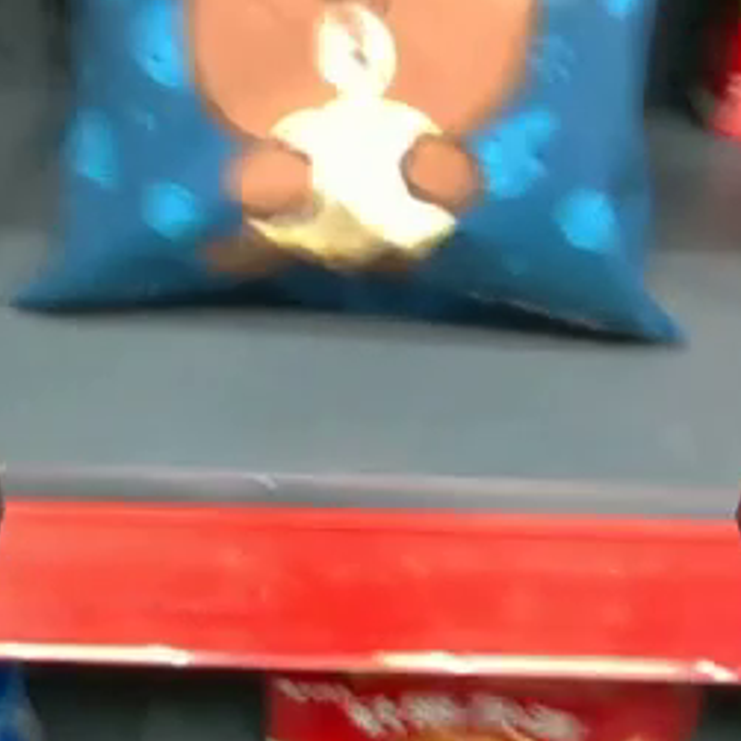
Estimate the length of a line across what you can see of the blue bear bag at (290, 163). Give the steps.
Actual span ≈ 17.2 cm
Endpoints: (63, 163), (645, 163)
Span in pixels = 645 - 63 = 582 px
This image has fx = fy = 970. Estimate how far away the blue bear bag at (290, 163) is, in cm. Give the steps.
Depth = focal length · actual span / span in pixels = 970 · 17.2 / 582 = 28.7 cm
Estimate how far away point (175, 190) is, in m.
0.279
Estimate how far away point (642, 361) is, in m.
0.300
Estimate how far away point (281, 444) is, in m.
0.262
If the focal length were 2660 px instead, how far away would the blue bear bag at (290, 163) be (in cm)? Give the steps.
Depth = focal length · actual span / span in pixels = 2660 · 17.2 / 582 = 78.6 cm
